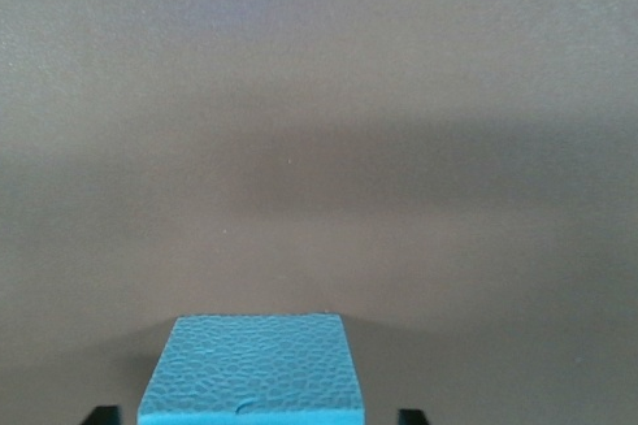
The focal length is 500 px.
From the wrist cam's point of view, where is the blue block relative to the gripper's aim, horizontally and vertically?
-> Left by 0.1 centimetres; up by 1.9 centimetres
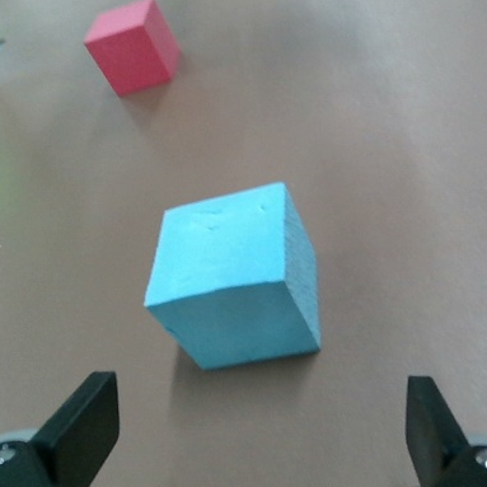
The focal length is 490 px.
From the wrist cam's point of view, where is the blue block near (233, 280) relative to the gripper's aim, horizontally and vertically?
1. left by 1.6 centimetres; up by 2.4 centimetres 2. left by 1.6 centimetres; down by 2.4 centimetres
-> 1
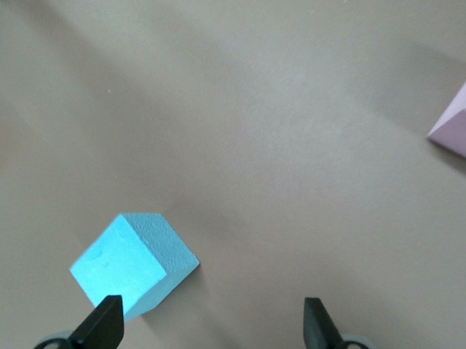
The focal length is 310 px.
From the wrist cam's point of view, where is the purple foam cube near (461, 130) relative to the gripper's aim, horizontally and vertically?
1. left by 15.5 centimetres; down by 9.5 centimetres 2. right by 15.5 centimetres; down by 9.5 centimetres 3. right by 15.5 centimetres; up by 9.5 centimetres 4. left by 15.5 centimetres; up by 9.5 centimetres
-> 3
